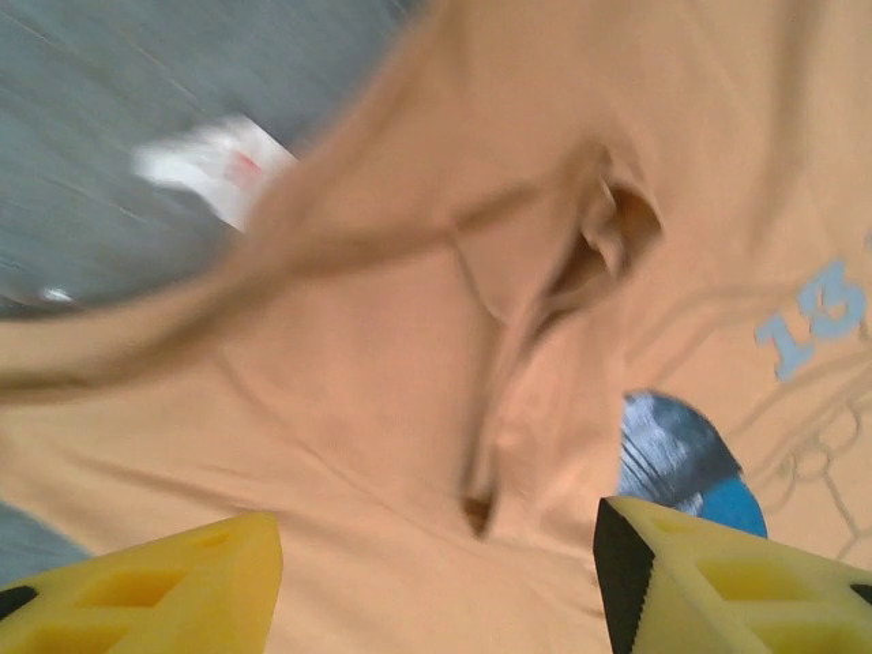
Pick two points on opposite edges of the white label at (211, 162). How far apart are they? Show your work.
Real size ~ 2.4 cm
Edge pixels: (195, 192), (235, 118)
Apparent size = sqrt((235 - 195)**2 + (192 - 118)**2) = 84 px
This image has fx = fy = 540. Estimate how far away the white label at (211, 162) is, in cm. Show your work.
Distance from the camera = focal length * real size / apparent size = 540 * 2.4 / 84 = 15.4 cm
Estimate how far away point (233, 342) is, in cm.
16.5
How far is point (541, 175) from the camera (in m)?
0.169
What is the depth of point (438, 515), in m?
0.193
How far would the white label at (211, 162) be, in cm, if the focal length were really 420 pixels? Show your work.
Distance from the camera = focal length * real size / apparent size = 420 * 2.4 / 84 = 12.0 cm
